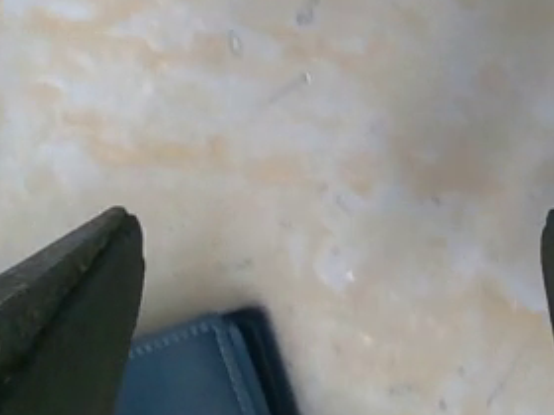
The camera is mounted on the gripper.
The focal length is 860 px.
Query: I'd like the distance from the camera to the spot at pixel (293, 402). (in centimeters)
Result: 27.2 cm.
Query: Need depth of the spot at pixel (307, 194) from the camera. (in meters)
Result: 0.262 m.
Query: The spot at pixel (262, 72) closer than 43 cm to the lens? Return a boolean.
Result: True
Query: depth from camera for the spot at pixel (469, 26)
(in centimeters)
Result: 23.8 cm.
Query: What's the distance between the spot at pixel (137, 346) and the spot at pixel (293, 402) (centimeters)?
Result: 5.0 cm.
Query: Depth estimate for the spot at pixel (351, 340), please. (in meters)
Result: 0.263 m.
